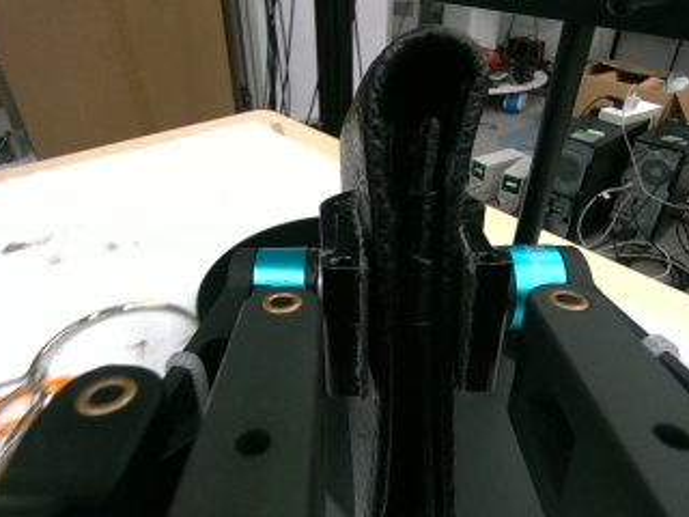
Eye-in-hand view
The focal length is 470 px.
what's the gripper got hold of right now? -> a folded black leathery item
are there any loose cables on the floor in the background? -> yes, there are cables lying around on the floor at the right.
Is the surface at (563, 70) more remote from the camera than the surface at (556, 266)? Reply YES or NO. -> YES
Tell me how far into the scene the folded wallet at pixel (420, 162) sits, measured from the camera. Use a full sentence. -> The depth of the folded wallet at pixel (420, 162) is 83mm.
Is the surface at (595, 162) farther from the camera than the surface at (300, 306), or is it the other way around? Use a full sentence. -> From the camera's viewpoint, the farther of the surface at (595, 162) and the surface at (300, 306) is the surface at (595, 162).
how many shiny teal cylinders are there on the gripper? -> two
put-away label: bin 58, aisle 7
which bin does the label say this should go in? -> the label says it goes in bin 58.
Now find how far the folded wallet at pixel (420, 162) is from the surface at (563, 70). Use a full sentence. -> The folded wallet at pixel (420, 162) lies at a distance from the surface at (563, 70) of about 135mm.
